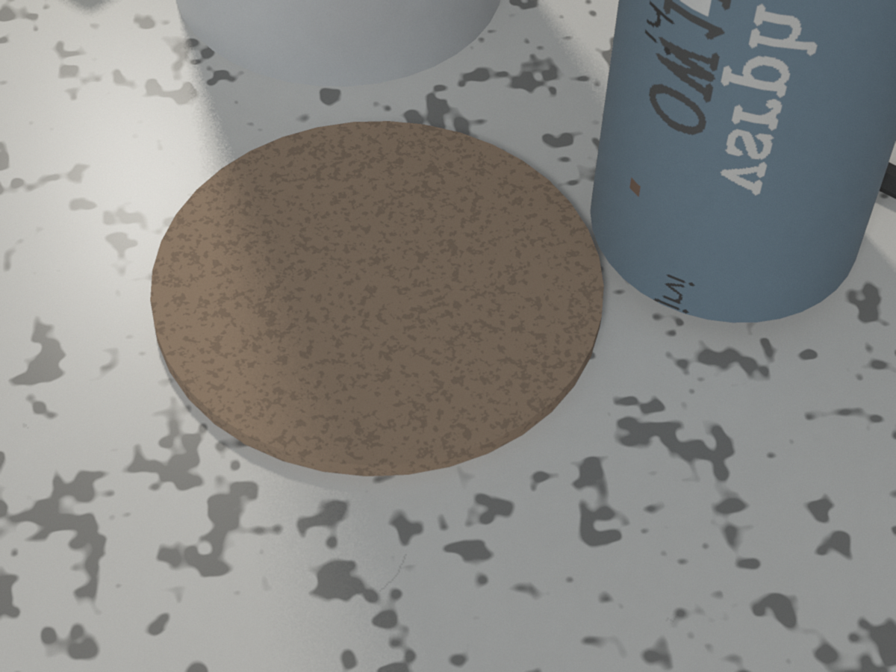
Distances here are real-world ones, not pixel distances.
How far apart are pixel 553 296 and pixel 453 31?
0.086 m

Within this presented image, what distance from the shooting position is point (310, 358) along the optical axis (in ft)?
1.129

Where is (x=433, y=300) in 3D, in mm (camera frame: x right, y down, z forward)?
(-3, -8, 355)

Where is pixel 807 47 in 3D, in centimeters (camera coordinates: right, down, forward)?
(6.5, -5.2, 29.0)

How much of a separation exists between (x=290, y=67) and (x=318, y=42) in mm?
12

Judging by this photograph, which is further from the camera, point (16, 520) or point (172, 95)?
point (172, 95)

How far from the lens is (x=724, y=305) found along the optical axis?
0.347m

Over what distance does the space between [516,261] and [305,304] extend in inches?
1.91

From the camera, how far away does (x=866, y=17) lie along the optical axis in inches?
11.26

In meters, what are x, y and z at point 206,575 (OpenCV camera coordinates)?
(-0.047, 0.047, 0.315)

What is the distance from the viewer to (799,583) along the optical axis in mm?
317

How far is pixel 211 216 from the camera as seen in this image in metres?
0.369

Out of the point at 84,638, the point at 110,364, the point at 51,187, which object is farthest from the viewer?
the point at 51,187

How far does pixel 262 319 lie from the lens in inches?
13.80

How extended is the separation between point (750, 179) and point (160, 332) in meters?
0.129

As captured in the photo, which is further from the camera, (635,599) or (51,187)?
(51,187)

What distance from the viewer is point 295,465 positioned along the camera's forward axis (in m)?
0.332

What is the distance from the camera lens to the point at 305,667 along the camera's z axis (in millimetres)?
303

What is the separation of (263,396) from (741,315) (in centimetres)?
10.4

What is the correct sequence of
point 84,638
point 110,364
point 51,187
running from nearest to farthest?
1. point 84,638
2. point 110,364
3. point 51,187

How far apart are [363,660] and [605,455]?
0.068m

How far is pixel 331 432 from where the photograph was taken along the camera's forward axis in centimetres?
33.2

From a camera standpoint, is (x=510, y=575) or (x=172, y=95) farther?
(x=172, y=95)
